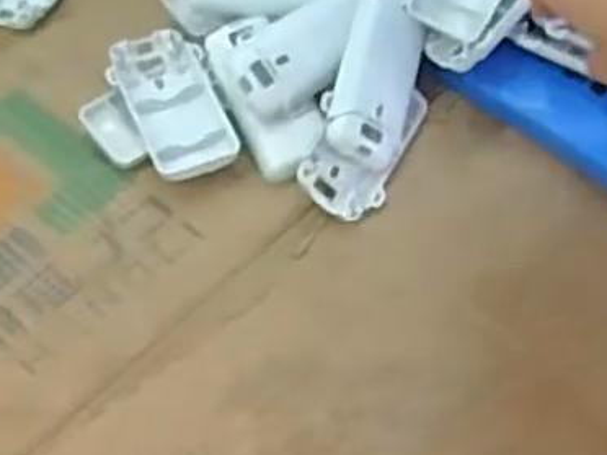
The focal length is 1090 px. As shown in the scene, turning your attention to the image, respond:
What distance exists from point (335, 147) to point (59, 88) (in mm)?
171

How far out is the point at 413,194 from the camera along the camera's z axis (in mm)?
570

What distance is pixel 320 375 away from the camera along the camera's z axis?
20.30 inches

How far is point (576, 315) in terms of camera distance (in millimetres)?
525

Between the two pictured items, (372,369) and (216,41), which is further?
(216,41)

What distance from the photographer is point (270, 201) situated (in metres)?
0.575

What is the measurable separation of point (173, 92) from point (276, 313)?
0.479 feet

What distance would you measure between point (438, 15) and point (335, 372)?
0.204m

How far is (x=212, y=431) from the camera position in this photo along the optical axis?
1.652ft

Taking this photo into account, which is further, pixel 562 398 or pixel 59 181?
pixel 59 181

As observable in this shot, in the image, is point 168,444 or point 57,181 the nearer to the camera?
point 168,444

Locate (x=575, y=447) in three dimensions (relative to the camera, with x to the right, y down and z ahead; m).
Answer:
(0.124, 0.100, 0.488)

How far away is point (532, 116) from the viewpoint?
0.579 metres

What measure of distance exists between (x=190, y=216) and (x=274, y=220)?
1.73 inches

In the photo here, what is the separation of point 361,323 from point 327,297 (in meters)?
0.023

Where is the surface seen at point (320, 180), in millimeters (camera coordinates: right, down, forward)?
(9, -25, 567)

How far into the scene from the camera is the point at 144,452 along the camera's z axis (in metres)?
0.500

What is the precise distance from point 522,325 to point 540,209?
70 millimetres

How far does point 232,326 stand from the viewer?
20.99 inches

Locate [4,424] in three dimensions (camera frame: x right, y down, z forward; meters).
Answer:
(-0.135, 0.089, 0.506)

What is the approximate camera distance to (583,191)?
1.848 ft
